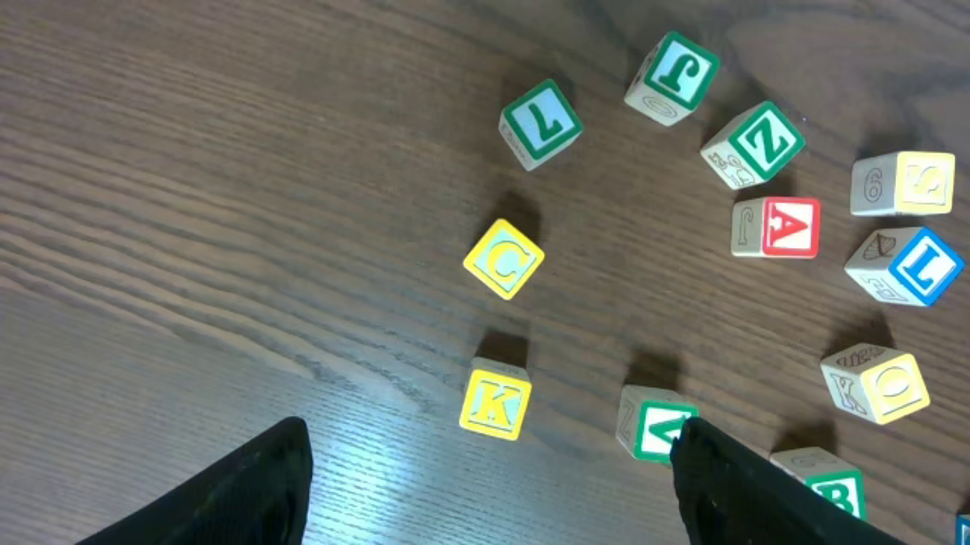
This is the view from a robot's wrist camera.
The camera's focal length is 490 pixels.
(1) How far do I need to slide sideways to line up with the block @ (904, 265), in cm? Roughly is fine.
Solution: It comes to 21 cm to the right.
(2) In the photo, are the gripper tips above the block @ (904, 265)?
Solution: No.
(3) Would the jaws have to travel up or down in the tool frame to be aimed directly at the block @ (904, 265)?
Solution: In the end effector's frame, the vertical direction toward the block @ (904, 265) is down.
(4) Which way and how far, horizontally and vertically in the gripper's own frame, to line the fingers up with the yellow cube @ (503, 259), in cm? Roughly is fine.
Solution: The gripper should go 1 cm to the right and 3 cm down.
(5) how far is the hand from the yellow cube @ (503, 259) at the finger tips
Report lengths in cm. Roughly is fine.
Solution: Around 15 cm, I'd say.
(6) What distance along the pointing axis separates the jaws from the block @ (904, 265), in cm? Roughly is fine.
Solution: Approximately 15 cm.
